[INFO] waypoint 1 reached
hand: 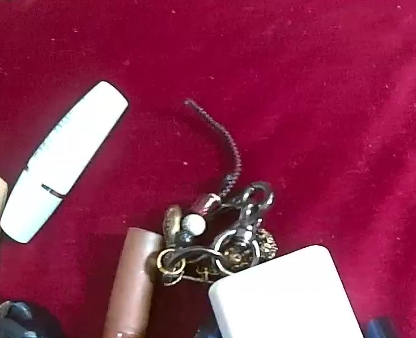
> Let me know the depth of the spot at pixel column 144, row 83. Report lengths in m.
0.189
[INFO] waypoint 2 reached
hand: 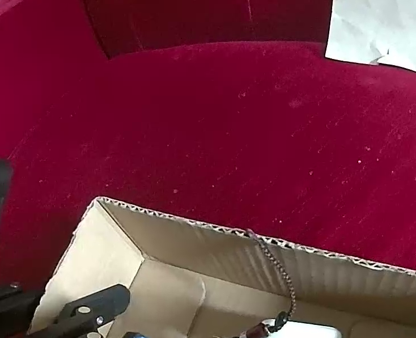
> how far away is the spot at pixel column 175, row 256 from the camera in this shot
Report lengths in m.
0.212
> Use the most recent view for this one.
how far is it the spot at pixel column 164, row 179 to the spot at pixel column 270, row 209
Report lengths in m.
0.097
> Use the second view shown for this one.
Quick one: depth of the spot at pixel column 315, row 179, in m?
0.243
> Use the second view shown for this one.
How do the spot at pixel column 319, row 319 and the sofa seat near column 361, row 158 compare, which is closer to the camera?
spot at pixel column 319, row 319
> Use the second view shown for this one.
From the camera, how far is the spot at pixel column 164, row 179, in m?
0.290
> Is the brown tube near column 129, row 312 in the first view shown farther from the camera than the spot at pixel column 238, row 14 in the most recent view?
Nope.
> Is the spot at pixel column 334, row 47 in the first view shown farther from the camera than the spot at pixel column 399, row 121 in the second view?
Nope.
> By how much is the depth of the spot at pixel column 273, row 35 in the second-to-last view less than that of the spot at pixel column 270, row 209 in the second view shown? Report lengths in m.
0.059
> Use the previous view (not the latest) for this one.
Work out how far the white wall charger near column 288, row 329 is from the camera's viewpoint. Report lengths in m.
0.092
